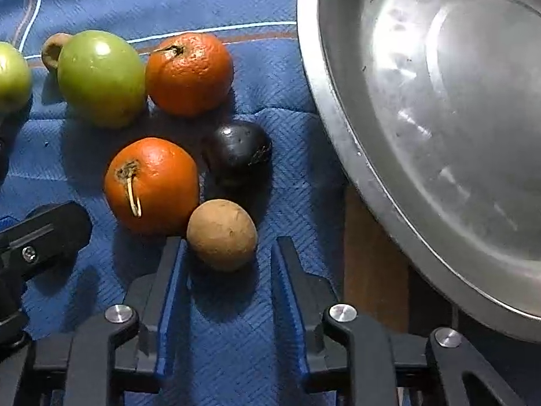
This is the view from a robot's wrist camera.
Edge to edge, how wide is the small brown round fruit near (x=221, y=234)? 2.2 cm
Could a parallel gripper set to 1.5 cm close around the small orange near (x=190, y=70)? no
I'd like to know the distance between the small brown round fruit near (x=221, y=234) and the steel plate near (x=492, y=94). 13.5 cm
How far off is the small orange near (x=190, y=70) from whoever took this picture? 13.0 cm
